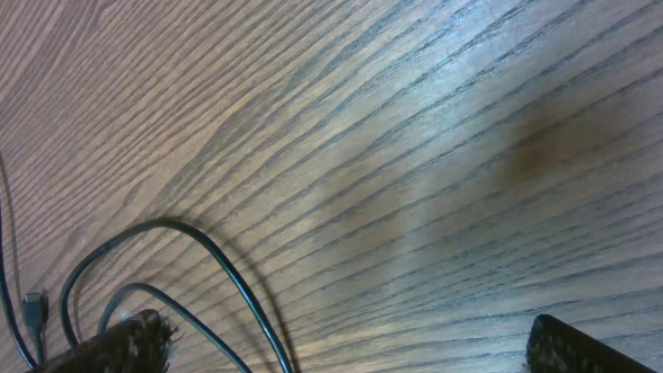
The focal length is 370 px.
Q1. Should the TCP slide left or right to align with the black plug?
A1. Left

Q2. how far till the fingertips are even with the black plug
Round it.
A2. 14cm

